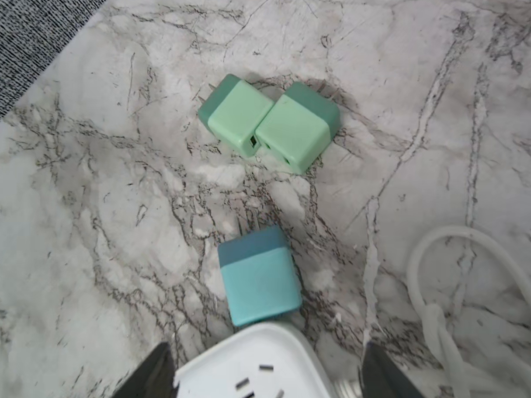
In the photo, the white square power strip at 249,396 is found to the left of the gripper.
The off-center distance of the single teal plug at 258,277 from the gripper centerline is 0.9 cm to the left.
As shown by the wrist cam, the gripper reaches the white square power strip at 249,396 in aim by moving down.
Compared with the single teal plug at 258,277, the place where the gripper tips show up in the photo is lower.
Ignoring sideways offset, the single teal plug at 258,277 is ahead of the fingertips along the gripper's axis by 6.9 cm.
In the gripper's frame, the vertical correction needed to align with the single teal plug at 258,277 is 2.6 cm down.
